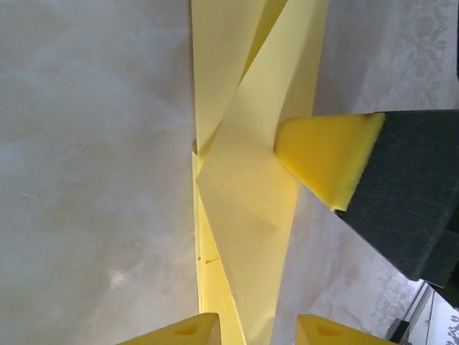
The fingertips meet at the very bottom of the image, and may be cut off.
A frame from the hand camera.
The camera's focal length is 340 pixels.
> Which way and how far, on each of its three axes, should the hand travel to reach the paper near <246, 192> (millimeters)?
Go 5 millimetres left, 17 millimetres up and 57 millimetres forward.
